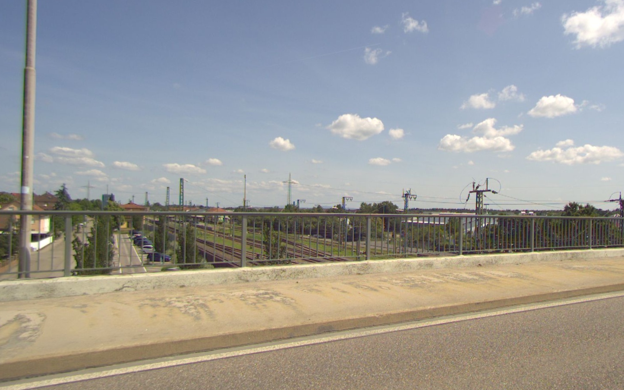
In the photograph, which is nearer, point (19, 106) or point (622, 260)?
point (19, 106)

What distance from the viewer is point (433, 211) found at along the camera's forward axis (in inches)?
361

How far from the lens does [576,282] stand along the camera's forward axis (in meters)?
7.14

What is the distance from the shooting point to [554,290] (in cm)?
686

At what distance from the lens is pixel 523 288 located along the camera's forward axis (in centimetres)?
663

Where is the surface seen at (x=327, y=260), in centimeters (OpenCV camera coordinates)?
(30, 119, 794)

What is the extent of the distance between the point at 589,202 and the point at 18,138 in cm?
8138

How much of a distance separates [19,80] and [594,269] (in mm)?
10731

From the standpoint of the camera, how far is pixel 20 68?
250 inches

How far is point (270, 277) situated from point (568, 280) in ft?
17.8

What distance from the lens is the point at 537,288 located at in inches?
264

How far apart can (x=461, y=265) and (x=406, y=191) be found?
6858 cm

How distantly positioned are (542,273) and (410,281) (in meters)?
2.97

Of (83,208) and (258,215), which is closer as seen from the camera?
(83,208)

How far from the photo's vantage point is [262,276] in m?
7.31

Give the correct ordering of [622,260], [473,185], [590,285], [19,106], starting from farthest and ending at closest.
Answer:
[473,185] → [622,260] → [590,285] → [19,106]

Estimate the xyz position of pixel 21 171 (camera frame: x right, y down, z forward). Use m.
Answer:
(-4.00, -0.31, 6.33)

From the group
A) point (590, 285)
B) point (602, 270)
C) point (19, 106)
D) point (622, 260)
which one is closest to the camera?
point (19, 106)

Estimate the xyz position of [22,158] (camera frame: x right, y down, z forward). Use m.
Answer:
(-4.01, -0.47, 6.37)

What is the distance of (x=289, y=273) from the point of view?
7.54m

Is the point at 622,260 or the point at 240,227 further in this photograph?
the point at 622,260

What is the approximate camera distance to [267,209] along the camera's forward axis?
755 cm

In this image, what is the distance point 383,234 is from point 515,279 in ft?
8.57
